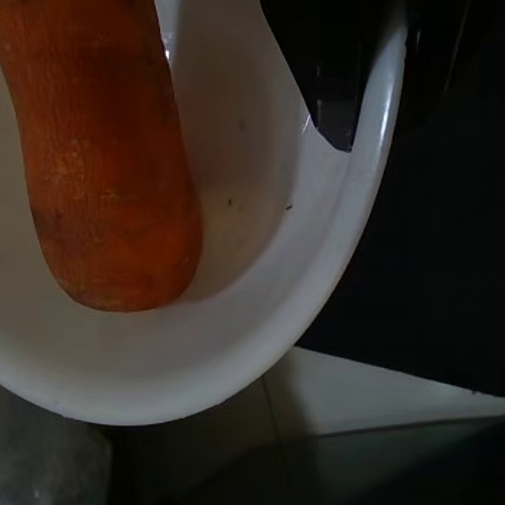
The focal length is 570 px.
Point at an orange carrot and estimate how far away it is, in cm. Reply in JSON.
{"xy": [88, 91], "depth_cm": 10.5}
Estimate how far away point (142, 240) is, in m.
0.114
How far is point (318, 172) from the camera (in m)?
0.116
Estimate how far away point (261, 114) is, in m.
0.131
